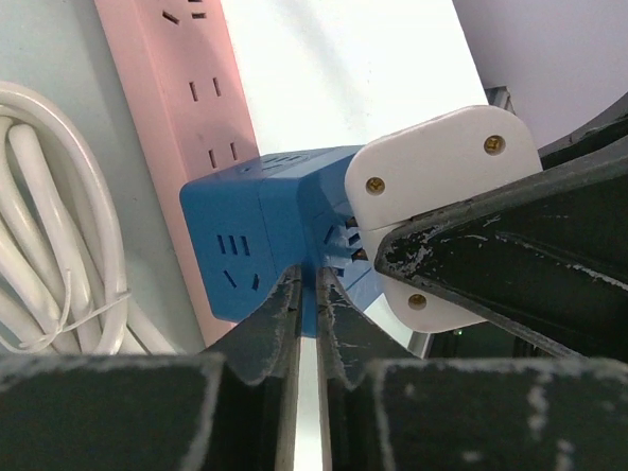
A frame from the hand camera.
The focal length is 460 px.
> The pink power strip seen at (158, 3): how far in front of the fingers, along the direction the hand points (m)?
0.087
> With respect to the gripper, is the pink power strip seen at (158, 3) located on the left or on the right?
left
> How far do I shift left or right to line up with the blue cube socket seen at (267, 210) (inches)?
left 0.5
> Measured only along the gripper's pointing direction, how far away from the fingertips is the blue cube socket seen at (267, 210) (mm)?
18
